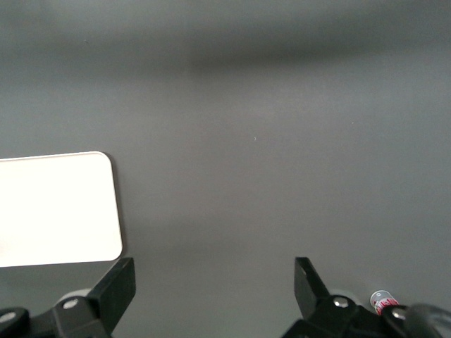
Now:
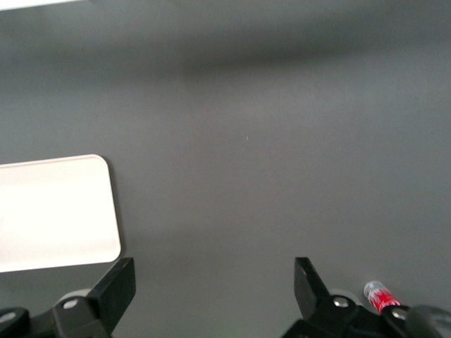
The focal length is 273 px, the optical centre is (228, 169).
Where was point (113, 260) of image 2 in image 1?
[113, 259]
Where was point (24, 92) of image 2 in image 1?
[26, 84]
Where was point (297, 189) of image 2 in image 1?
[305, 192]
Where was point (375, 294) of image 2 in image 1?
[382, 304]
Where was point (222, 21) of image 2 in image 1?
[233, 15]
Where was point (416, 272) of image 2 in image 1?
[424, 280]
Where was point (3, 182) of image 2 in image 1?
[3, 176]
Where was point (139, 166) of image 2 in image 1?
[143, 164]
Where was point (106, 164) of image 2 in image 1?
[109, 161]
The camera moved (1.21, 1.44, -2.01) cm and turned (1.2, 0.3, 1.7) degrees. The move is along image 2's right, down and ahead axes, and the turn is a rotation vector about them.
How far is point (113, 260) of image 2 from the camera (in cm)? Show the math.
Match in image 1: (113, 259)
Lens distortion: small
Without the rotation = (113, 259) rotated by (-1.2, -0.3, -1.7) degrees = (113, 269)
Shift in y = 269 - 260 = 9 px, too small to triangulate
Depth by eye ~ 67.0 cm
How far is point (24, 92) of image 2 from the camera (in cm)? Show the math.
Match in image 1: (26, 84)
Lens distortion: small
Without the rotation = (26, 84) rotated by (-1.2, -0.3, -1.7) degrees = (23, 96)
Shift in y = 96 - 92 = 4 px, too small to triangulate
Depth by eye ~ 64.0 cm
